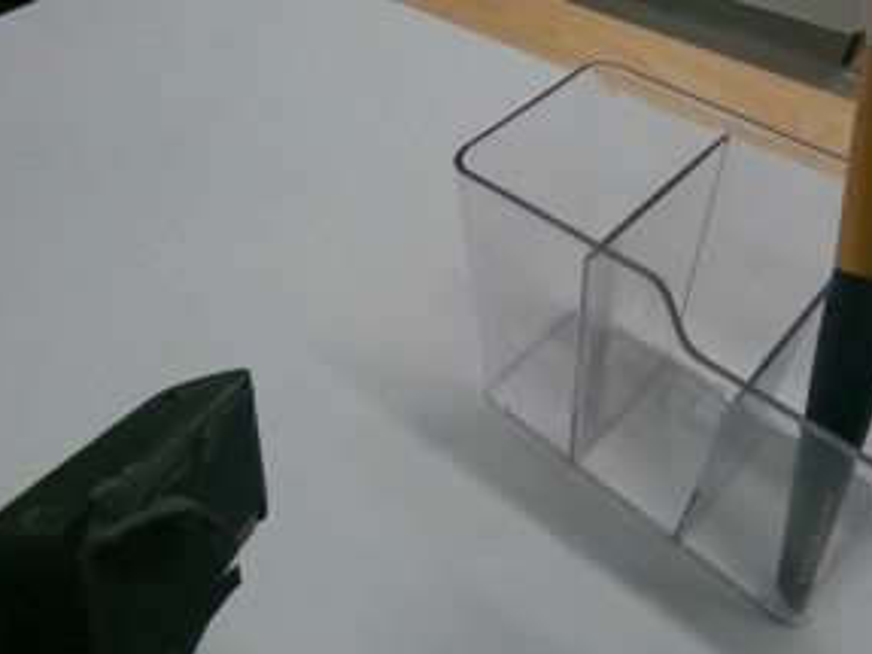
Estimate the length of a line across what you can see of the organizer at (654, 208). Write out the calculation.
True size ~ 11.3 cm
Edge pixels: (590, 476), (828, 157)
Apparent size = sqrt((828 - 590)**2 + (476 - 157)**2) = 398 px
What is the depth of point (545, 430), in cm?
21.9
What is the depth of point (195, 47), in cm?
39.3
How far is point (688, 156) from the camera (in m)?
0.18
